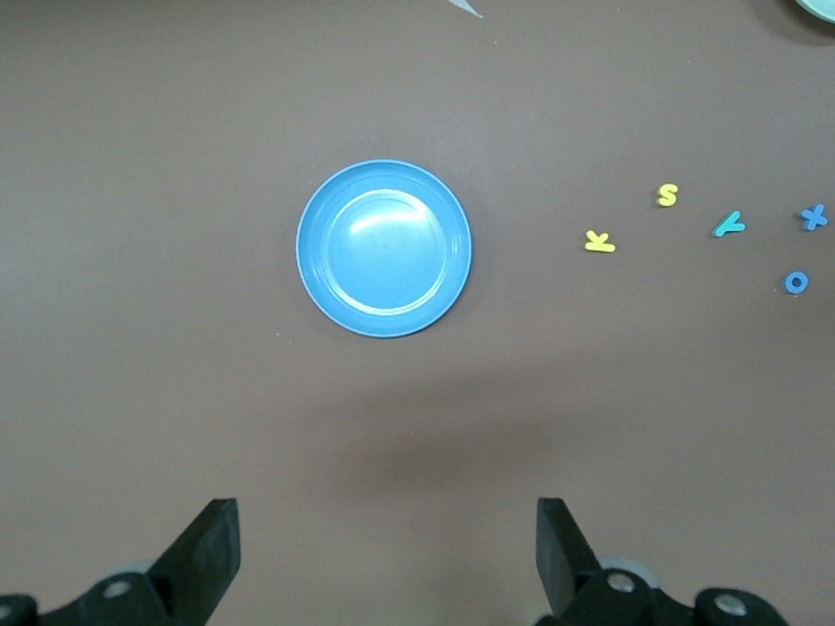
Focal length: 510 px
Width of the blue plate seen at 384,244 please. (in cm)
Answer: About 19.6 centimetres.
